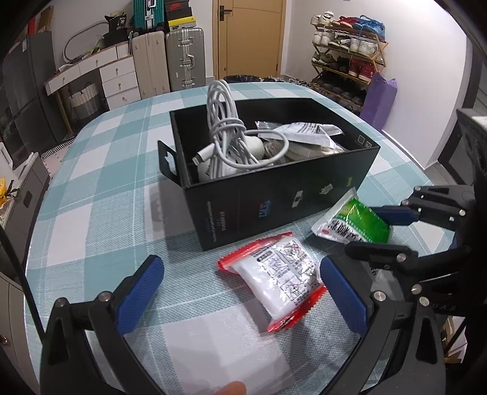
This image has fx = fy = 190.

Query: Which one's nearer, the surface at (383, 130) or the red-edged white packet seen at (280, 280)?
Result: the red-edged white packet seen at (280, 280)
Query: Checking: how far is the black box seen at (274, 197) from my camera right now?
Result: around 5.0 inches
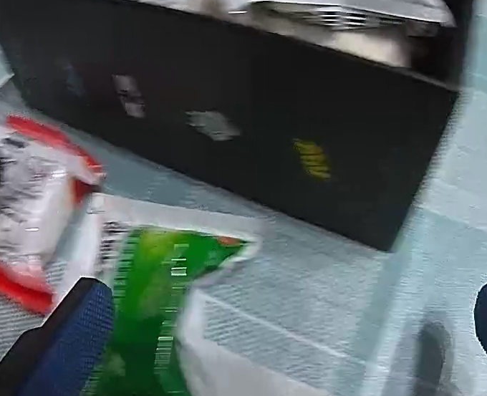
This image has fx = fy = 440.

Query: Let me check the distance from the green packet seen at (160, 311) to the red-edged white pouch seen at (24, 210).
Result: around 2.2 inches
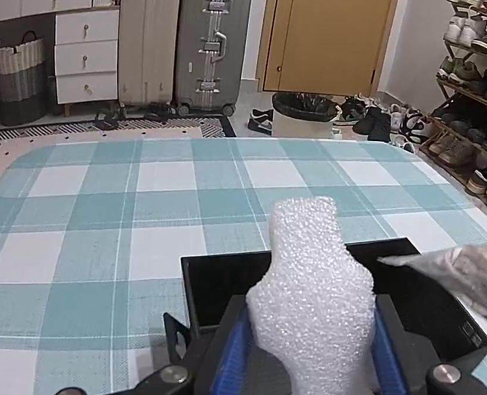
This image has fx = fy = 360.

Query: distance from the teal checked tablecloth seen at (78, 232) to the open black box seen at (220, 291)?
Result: around 7.7 inches
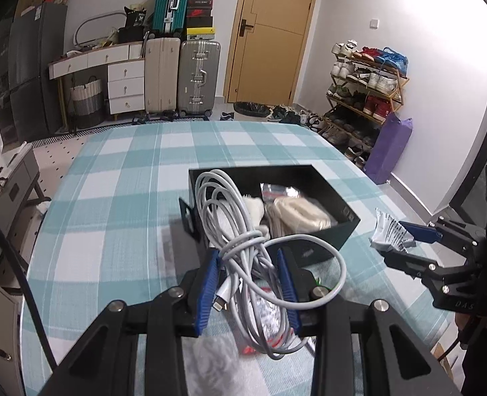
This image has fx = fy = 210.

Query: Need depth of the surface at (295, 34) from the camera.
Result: around 71.4 inches
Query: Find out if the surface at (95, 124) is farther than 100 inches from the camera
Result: no
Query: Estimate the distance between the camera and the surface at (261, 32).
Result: around 68.2 inches
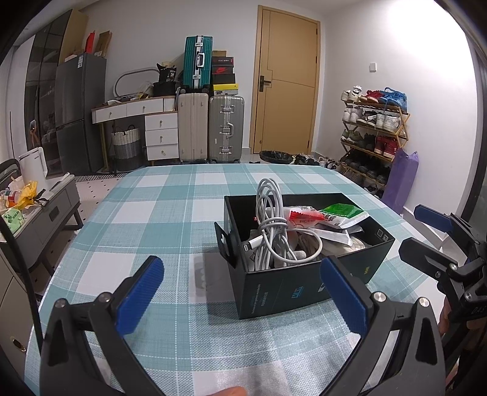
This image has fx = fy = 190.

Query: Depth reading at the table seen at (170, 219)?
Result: around 11.6 inches
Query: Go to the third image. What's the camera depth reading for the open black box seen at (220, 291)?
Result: around 9.8 inches
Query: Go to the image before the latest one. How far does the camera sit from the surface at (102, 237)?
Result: around 8.7 inches
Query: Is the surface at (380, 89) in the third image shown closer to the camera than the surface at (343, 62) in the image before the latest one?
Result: no
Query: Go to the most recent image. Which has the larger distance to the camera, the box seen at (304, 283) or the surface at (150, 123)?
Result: the surface at (150, 123)
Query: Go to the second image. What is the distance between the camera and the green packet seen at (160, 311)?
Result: around 4.9 inches
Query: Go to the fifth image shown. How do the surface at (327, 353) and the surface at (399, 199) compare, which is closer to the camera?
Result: the surface at (327, 353)
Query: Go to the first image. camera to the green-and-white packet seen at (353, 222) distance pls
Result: around 5.4 inches
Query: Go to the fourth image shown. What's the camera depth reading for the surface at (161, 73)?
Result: around 55.7 inches
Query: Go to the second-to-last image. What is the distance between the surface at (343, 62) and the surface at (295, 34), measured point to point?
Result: around 37.6 inches
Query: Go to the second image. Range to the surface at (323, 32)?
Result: around 5.0 inches
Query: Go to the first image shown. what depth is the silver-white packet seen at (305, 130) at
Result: around 6.0 inches
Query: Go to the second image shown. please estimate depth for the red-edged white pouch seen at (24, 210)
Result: around 5.2 inches
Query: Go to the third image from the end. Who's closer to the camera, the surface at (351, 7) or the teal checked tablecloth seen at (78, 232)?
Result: the teal checked tablecloth seen at (78, 232)
